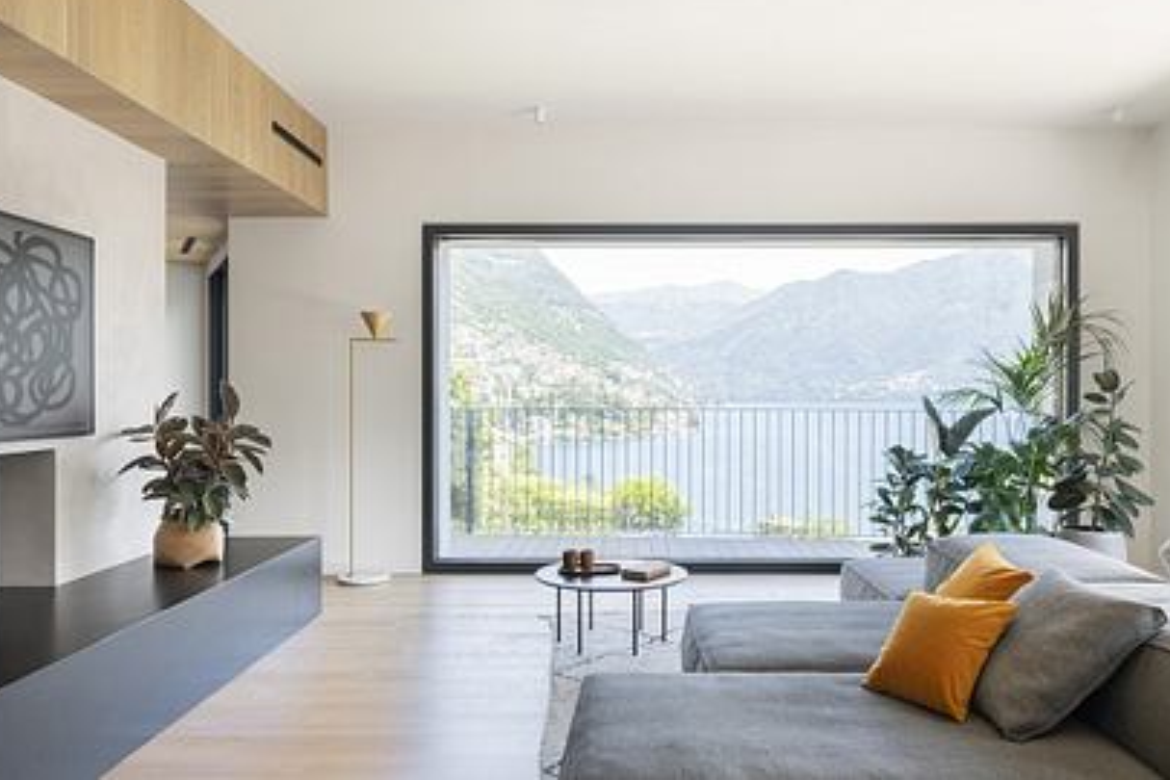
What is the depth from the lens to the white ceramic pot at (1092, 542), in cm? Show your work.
Opposite edges: (1058, 531), (1127, 550)
Actual span parallel to the image plane: about 34.8 cm
Span in pixels = sqrt((1127 - 1058)^2 + (550 - 531)^2) = 72 px
Focal length: about 1070 px
Distance = focal length * actual span / span in pixels = 1070 * 34.8 / 72 = 517.2 cm
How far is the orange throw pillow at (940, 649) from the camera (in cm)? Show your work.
Opposite edges: (1007, 600), (952, 720)
Actual span parallel to the image plane: about 30.4 cm
Span in pixels = sqrt((1007 - 952)^2 + (720 - 600)^2) = 132 px
Distance = focal length * actual span / span in pixels = 1070 * 30.4 / 132 = 246.4 cm
